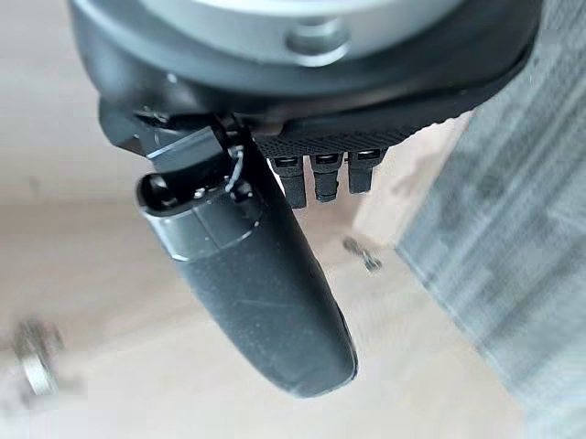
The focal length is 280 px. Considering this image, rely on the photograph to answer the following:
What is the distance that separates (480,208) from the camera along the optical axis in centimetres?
57.6

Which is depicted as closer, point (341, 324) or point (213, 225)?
point (213, 225)

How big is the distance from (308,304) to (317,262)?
0.011 m

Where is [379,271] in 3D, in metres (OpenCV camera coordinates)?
(0.173, 0.087, 0.547)

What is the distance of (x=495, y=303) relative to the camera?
1.920 ft

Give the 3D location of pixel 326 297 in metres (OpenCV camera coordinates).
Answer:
(0.008, 0.017, 0.067)

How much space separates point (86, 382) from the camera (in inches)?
9.90

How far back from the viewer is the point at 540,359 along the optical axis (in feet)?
1.797

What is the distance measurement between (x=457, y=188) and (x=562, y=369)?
1.318 ft

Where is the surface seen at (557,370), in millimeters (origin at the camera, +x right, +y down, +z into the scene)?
(517, 280, 531)

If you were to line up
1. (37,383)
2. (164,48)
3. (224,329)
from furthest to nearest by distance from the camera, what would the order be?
(37,383) > (224,329) > (164,48)

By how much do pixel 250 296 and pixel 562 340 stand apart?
726 mm

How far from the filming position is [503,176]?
0.541 m

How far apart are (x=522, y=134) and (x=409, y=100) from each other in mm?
626

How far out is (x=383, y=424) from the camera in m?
0.351

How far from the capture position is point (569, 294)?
1.644 ft

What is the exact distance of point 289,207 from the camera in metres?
0.063

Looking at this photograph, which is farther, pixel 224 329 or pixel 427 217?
pixel 427 217

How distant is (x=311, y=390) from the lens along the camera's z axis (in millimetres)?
73

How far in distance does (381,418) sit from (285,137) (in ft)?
1.346

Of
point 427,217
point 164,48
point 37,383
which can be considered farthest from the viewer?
point 427,217

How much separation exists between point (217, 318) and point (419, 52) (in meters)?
0.063
